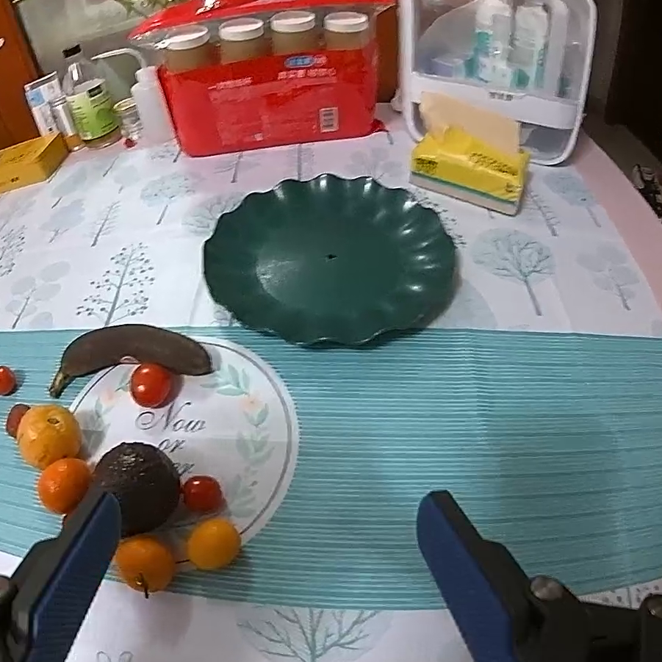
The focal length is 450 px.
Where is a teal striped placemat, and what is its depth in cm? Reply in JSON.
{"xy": [573, 446], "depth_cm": 28.8}
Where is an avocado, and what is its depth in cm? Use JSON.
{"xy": [137, 472], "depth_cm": 27.6}
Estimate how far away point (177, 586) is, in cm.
27.6
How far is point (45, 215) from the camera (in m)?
0.574
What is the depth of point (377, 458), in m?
0.311
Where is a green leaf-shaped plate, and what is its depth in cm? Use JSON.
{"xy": [328, 257], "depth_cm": 42.5}
